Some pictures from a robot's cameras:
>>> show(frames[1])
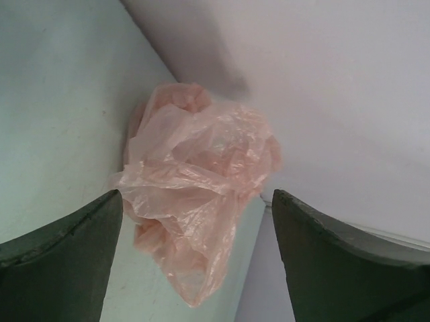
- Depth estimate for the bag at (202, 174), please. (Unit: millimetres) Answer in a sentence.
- The camera is separated from the bag at (202, 174) by 183 mm.
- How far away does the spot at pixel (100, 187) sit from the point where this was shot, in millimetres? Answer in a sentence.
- The photo places the spot at pixel (100, 187) at a depth of 201 mm.
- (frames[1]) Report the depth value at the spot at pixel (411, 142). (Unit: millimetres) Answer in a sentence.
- The spot at pixel (411, 142) appears at a camera distance of 274 mm.
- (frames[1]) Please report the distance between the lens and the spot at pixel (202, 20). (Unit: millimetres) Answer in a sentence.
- The range from the camera to the spot at pixel (202, 20) is 194 mm.
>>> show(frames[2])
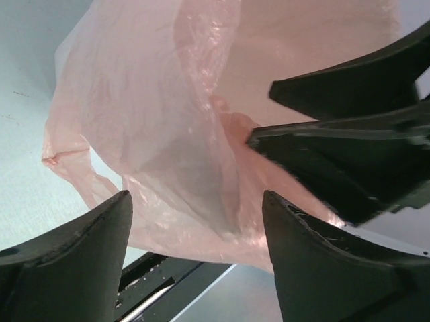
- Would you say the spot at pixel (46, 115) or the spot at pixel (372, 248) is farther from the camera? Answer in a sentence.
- Checking the spot at pixel (46, 115) against the spot at pixel (372, 248), the farther from the camera turns out to be the spot at pixel (46, 115).
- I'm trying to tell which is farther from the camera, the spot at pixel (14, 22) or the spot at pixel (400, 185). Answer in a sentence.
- Of the two, the spot at pixel (14, 22) and the spot at pixel (400, 185), the farther is the spot at pixel (14, 22).
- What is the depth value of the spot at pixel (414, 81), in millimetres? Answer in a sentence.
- The distance from the camera to the spot at pixel (414, 81) comes out to 188 mm.
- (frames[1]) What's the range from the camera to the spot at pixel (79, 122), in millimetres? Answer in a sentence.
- The distance between the lens and the spot at pixel (79, 122) is 172 mm.
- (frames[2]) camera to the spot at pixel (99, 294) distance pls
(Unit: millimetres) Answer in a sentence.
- In camera coordinates, the spot at pixel (99, 294) has a depth of 98 mm.
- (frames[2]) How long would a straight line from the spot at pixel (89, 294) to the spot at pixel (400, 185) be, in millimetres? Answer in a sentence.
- The spot at pixel (89, 294) and the spot at pixel (400, 185) are 150 mm apart.
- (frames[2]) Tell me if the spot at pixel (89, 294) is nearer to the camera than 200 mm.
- yes
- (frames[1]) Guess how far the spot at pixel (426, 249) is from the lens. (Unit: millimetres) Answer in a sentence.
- The z-distance from the camera to the spot at pixel (426, 249) is 747 mm.
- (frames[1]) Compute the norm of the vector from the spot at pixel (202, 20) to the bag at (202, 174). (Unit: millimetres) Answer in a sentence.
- The bag at (202, 174) lies at a distance from the spot at pixel (202, 20) of about 105 mm.
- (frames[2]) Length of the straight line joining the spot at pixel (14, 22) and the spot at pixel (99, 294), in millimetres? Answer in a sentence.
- Going straight from the spot at pixel (14, 22) to the spot at pixel (99, 294) covers 321 mm.
